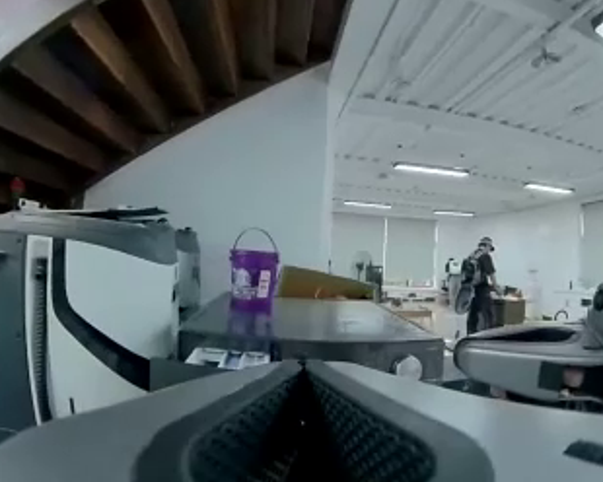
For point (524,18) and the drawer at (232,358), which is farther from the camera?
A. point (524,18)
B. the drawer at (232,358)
A
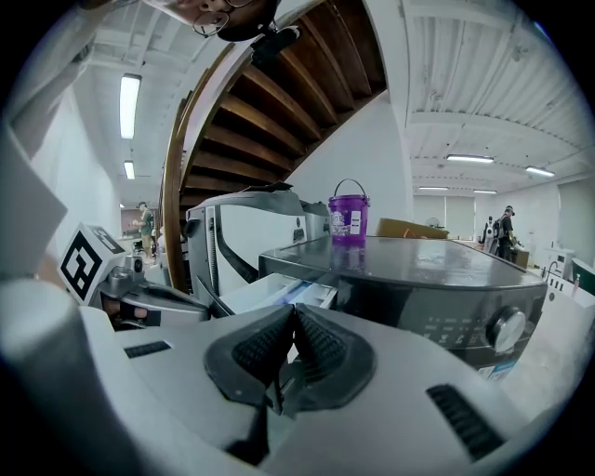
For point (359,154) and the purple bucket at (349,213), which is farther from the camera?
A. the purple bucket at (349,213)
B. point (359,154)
B
